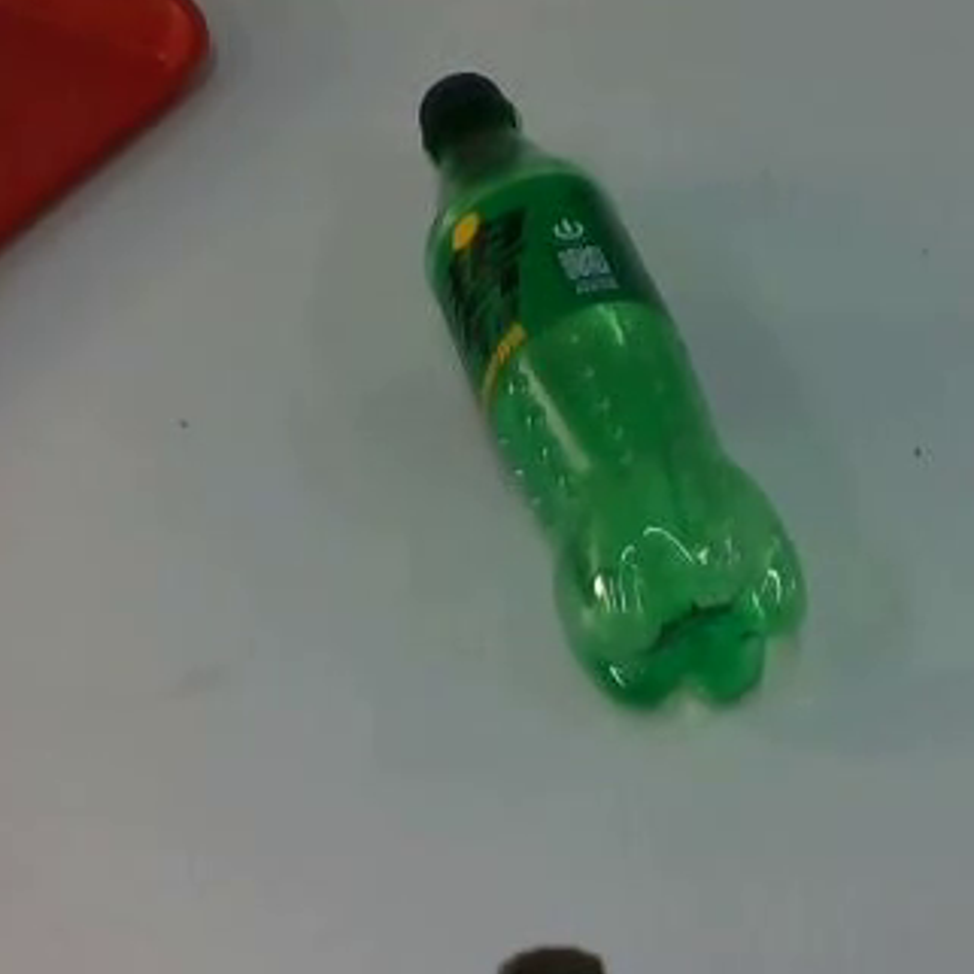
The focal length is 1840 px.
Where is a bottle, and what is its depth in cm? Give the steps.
Position in the image: (675, 553)
Opposite edges: (495, 439), (679, 340)
Apparent size = √((679 − 495)² + (439 − 340)²) = 209 px
Physical size ≈ 5.6 cm
Depth = focal length × physical size / apparent size = 1840 × 5.6 / 209 = 49.3 cm
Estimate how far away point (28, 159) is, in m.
0.630
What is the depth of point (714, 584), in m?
0.449
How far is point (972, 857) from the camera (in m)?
0.438
